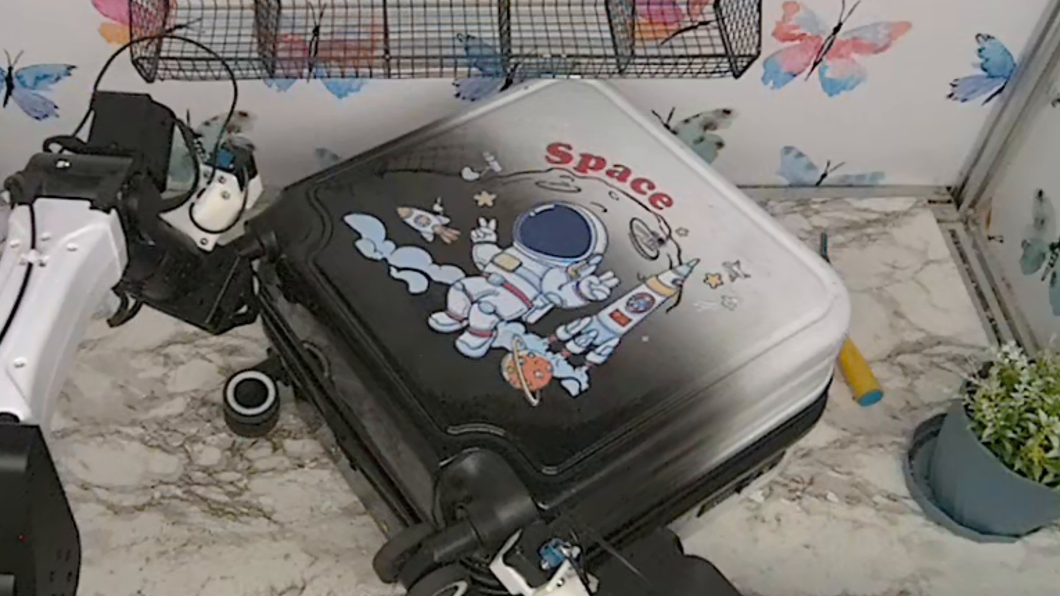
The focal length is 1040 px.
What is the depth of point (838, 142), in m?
1.205
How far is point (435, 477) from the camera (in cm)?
75.2
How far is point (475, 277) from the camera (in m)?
0.852
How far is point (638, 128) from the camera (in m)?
0.970
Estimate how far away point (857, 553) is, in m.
0.949
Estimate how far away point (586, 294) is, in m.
0.841
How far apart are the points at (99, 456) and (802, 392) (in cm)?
65.1
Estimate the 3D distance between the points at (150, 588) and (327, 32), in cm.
59.6
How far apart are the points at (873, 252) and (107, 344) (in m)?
0.853
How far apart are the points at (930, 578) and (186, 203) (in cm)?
72.6
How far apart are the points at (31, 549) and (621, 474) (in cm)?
40.7
